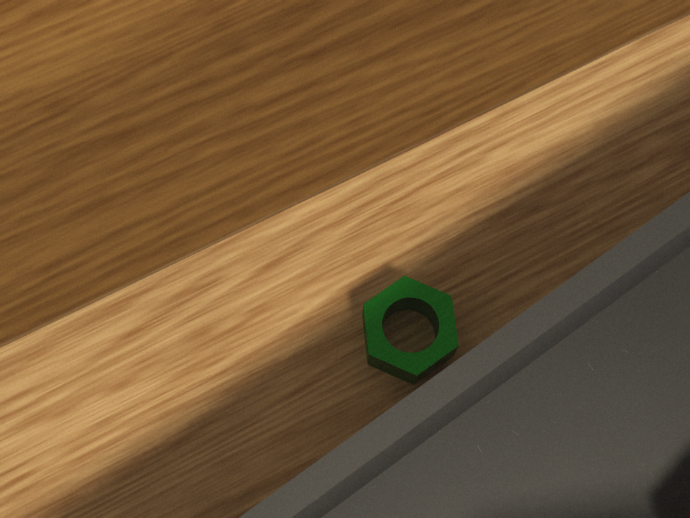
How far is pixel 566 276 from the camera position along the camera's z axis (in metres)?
0.381

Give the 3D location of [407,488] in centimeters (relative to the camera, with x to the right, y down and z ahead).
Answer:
(2.2, 8.1, 35.3)

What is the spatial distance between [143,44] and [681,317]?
1053mm

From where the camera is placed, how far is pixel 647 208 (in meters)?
0.390

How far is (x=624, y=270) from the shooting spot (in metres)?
0.303

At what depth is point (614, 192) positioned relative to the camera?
1.287 feet

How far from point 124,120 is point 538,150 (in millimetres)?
951

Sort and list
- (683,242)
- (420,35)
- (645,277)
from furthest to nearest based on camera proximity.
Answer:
(420,35) → (645,277) → (683,242)

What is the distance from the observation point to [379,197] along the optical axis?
39.1 centimetres

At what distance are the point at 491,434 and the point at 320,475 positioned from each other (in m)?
0.096

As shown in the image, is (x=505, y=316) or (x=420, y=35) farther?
(x=420, y=35)

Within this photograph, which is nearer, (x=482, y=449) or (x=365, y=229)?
(x=482, y=449)

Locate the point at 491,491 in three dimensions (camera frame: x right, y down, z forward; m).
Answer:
(0.051, 0.082, 0.353)

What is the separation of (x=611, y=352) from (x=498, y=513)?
7.3 cm

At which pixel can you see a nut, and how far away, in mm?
[422,304], 365 mm

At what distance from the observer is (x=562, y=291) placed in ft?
0.988

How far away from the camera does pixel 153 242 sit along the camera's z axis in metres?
1.218

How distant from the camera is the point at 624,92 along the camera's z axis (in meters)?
0.406
